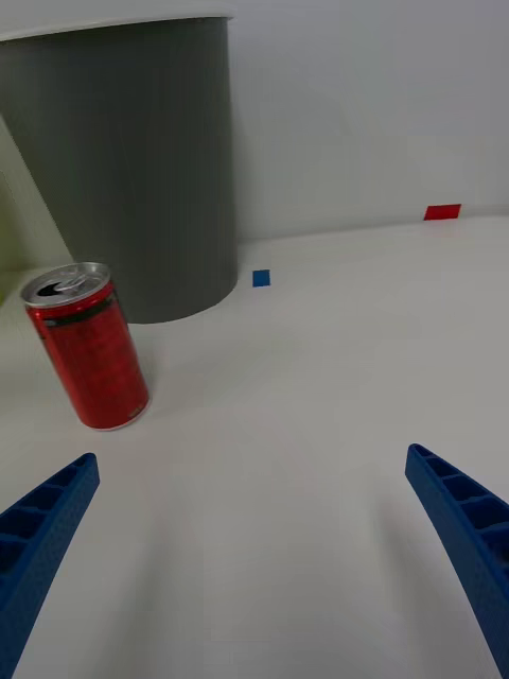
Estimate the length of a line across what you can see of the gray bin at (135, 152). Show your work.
Actual size ≈ 16.5 cm
Edge pixels: (33, 176), (231, 167)
Size in pixels = √((231 - 33)² + (176 - 167)²) = 198 px
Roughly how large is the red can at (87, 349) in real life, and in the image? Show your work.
Actual size ≈ 11.3 cm
Edge pixels: (59, 267), (114, 428)
Size in pixels = √((114 - 59)² + (428 - 267)²) = 170 px
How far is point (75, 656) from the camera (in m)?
0.181
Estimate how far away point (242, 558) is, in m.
0.208
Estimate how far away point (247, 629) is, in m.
0.181
